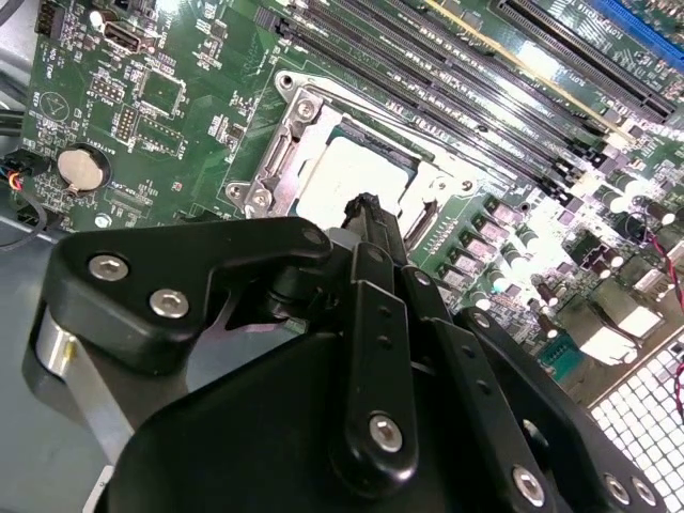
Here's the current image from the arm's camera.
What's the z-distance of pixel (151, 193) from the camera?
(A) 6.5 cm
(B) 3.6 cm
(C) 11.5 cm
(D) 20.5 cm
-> (D)
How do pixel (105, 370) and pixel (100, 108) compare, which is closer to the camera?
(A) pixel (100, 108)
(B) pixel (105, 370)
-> (B)
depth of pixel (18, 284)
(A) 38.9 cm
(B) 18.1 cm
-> (B)
